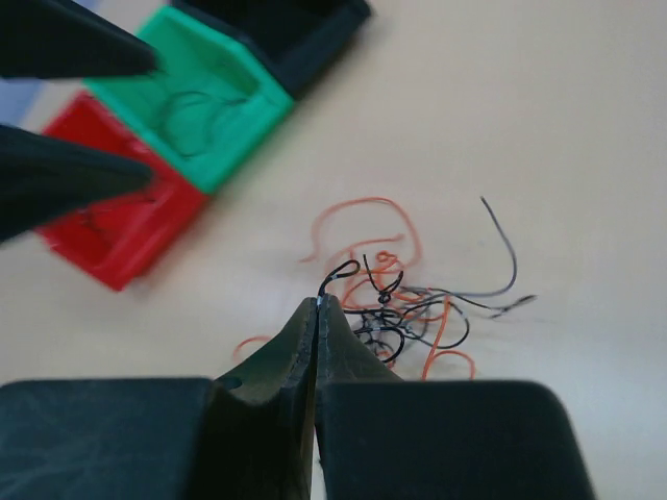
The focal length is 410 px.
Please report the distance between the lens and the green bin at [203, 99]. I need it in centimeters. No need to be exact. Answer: around 47 centimeters
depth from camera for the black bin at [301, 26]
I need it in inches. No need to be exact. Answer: around 18 inches
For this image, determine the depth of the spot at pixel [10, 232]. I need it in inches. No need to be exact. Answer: around 7 inches
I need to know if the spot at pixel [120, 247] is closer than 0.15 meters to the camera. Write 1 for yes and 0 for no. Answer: 0
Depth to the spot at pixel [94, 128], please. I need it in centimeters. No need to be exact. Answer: around 44 centimeters
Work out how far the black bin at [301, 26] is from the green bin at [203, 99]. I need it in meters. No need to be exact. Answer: around 0.14 meters
